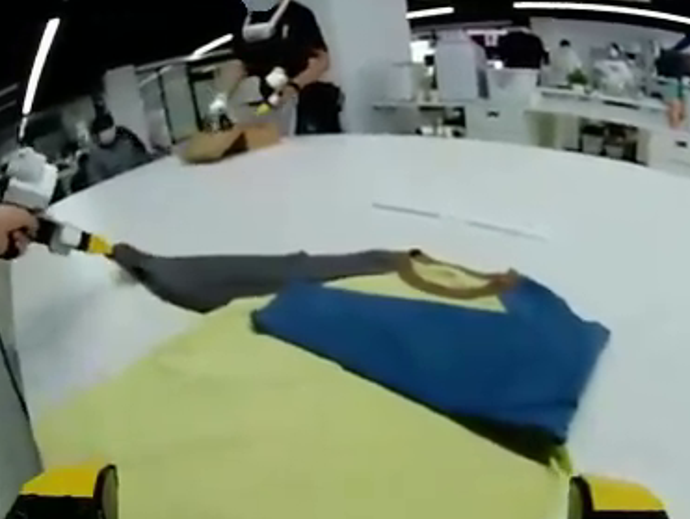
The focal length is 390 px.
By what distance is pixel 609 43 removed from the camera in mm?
4036

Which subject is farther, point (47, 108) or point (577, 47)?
point (577, 47)

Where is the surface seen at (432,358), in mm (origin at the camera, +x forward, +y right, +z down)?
(296, 68, 76)

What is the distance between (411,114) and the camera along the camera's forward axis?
306.9 centimetres

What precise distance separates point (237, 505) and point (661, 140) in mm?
2415

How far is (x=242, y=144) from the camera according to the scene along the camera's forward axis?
4.431ft

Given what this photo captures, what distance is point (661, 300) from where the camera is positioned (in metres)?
0.306

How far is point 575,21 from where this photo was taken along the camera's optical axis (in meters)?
4.228

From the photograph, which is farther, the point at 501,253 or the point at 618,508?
the point at 501,253

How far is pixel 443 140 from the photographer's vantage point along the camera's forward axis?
3.502 ft

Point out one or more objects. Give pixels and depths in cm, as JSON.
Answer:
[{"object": "yellow template", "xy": [298, 503], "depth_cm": 20.1}, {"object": "blue garment", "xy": [437, 345], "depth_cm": 30.7}]

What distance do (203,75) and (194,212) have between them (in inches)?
188.35

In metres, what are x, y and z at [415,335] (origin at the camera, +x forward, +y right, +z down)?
(0.322, 0.059, 0.063)

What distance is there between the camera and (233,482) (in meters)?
0.217

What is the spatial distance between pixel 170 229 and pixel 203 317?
14.39 inches

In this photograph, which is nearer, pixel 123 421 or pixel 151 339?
pixel 123 421

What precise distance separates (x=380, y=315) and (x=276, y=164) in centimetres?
80.3

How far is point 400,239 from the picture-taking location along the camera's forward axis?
506 mm
